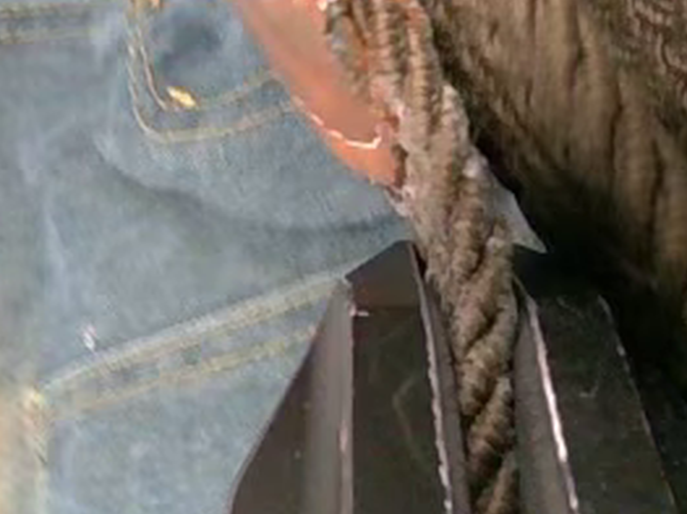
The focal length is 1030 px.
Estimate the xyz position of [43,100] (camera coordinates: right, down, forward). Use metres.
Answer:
(-0.069, -0.036, 0.236)

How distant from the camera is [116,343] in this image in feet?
0.705

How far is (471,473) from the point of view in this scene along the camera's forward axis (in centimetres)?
6.9

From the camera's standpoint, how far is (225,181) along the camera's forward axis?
0.605ft

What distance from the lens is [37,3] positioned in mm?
234

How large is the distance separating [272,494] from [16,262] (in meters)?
0.196

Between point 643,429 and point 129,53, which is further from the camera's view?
point 129,53

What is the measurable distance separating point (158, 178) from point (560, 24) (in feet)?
0.456

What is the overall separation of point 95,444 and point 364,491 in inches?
6.71

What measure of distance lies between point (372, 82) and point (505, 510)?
0.032m

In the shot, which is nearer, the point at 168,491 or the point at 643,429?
the point at 643,429

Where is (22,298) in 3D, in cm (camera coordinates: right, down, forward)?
(-7.7, 1.0, 24.7)

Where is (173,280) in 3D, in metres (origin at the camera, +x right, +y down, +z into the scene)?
(-0.033, 0.004, 0.200)

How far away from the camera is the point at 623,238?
72 millimetres

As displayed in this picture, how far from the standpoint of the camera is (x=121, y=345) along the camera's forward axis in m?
0.213

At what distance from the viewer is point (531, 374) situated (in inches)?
2.70

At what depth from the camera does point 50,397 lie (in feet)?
0.774

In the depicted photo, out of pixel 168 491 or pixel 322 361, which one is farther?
pixel 168 491

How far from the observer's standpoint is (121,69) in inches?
8.24
